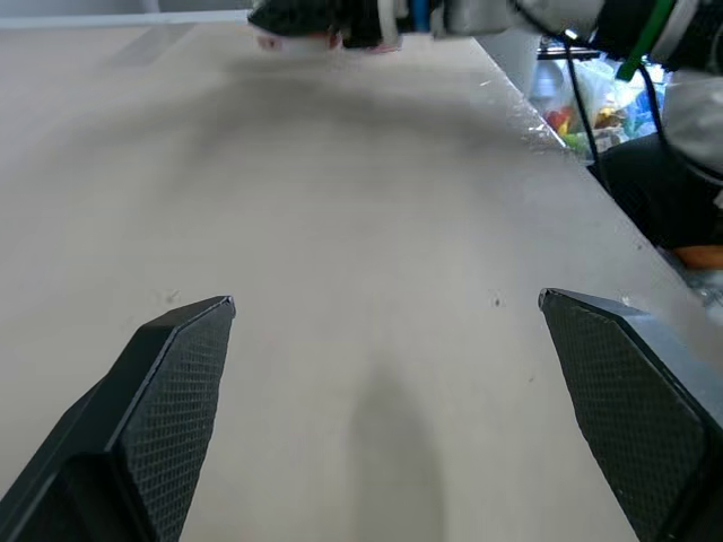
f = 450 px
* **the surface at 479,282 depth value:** 19.6 cm
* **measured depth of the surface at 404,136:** 32.5 cm
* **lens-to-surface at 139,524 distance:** 6.0 cm
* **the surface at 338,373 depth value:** 16.4 cm
